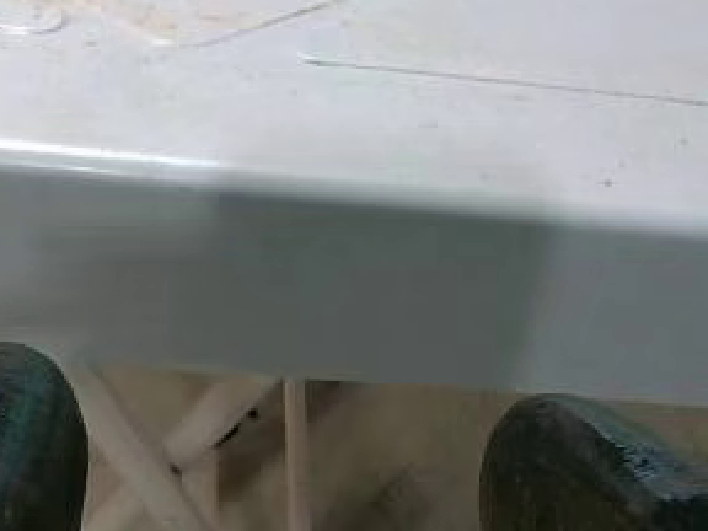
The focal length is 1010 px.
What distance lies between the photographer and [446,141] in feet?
0.53

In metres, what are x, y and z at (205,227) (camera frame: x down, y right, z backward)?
(-0.006, -0.022, -0.149)

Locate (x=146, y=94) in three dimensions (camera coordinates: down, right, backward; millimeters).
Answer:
(-27, -33, -158)

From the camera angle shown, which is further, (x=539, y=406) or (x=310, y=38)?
(x=310, y=38)

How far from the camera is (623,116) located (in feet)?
0.58

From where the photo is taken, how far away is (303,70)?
0.17 metres

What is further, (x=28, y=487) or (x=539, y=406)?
(x=539, y=406)

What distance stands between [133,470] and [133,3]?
1.134ft

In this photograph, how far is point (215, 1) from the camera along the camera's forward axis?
182 mm

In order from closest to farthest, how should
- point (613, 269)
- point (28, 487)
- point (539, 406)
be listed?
point (28, 487)
point (539, 406)
point (613, 269)

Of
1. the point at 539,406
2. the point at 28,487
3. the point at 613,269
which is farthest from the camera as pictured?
the point at 613,269

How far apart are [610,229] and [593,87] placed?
0.116 feet

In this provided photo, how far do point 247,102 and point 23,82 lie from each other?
35mm

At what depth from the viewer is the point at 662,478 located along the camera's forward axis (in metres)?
0.08

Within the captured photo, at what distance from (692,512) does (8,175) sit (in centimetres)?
10.5

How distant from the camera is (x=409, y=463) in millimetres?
1031

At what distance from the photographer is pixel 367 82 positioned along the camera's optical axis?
6.70 inches

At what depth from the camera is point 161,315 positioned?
160mm

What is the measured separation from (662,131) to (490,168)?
35 millimetres

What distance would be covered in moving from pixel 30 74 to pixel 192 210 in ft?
0.12

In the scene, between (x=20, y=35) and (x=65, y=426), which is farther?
(x=20, y=35)

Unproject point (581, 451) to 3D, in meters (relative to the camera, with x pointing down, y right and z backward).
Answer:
(0.017, 0.020, -0.092)

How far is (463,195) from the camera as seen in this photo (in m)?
0.15
